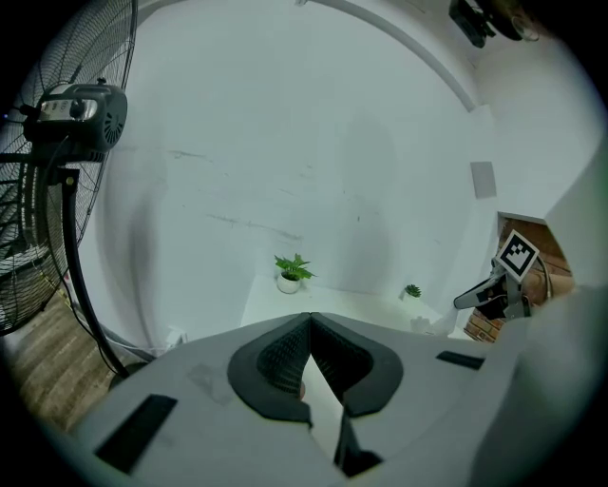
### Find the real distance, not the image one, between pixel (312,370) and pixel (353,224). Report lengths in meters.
0.384 m.

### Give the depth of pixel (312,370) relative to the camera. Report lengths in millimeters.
171 mm.

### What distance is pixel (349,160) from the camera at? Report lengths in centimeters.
38.1 cm.

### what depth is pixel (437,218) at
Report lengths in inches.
19.8 in.

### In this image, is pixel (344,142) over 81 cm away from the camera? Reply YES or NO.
NO.

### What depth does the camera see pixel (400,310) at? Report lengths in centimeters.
44.0 cm.

